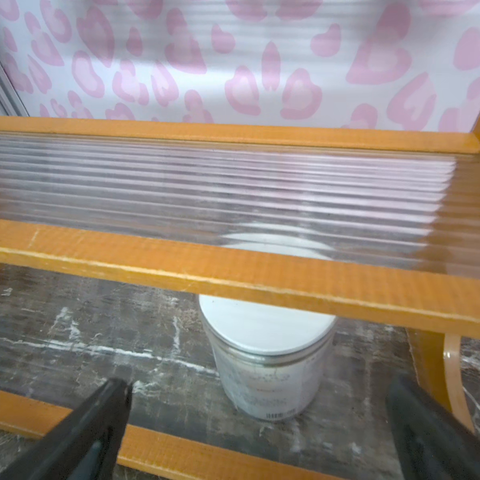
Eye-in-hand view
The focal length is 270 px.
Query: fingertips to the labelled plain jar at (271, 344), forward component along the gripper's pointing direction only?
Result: 37 millimeters along the approach axis.
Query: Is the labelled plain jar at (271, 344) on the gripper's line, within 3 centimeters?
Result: Yep.
